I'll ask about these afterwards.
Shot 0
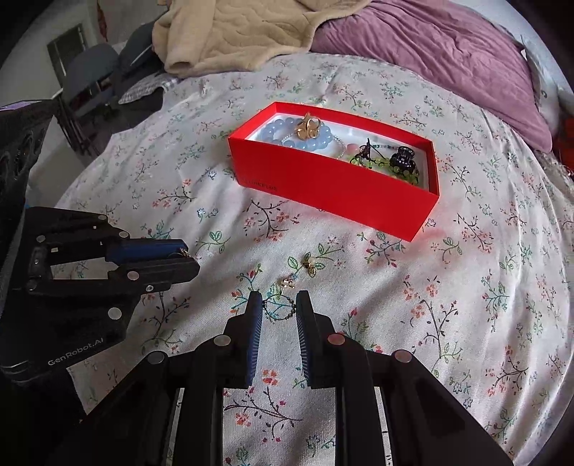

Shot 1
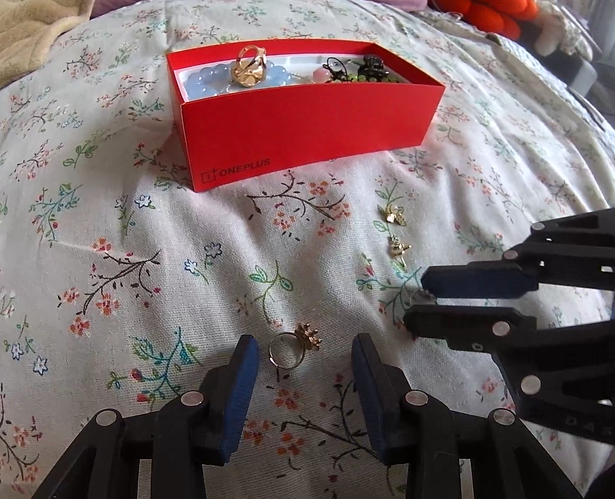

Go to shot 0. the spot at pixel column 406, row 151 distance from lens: 6.4 inches
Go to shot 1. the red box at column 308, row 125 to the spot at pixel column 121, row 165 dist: 4.7 inches
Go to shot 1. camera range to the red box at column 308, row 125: 6.2 inches
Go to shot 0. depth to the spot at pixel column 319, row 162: 6.2 inches
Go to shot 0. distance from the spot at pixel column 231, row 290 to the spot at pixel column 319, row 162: 4.6 inches
